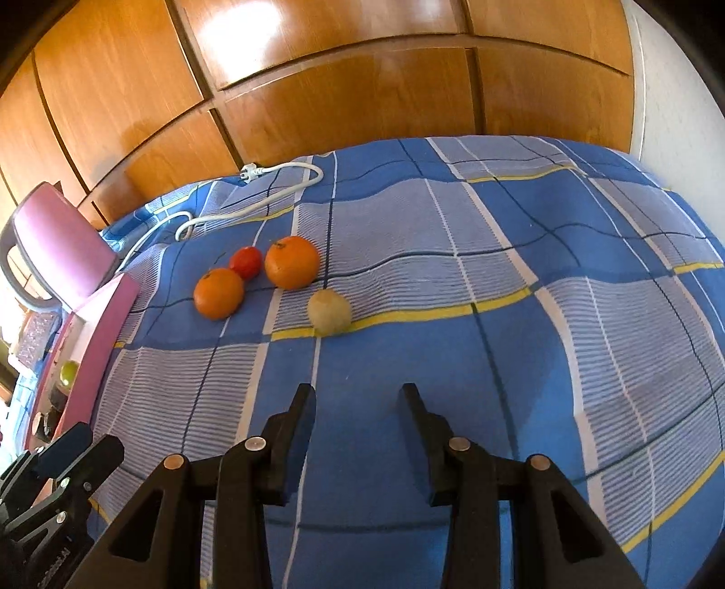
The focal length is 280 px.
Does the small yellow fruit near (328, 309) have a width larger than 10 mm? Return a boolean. True
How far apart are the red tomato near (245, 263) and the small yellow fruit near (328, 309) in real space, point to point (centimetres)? 10.0 cm
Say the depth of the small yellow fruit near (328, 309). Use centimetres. 15.2 cm
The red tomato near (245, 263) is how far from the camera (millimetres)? 207 mm
